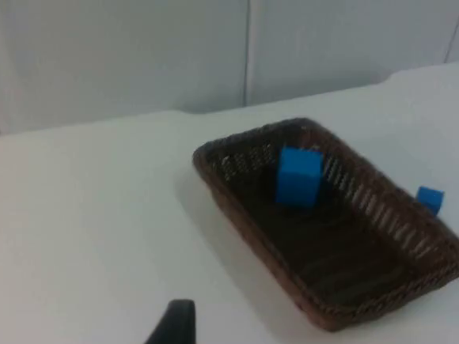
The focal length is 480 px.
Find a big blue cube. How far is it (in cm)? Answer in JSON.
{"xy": [299, 176], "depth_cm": 57.4}
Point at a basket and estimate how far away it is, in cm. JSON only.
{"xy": [269, 255], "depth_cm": 48.9}
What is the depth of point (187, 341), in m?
0.128
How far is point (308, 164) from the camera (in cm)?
58.6
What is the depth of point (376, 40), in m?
0.837
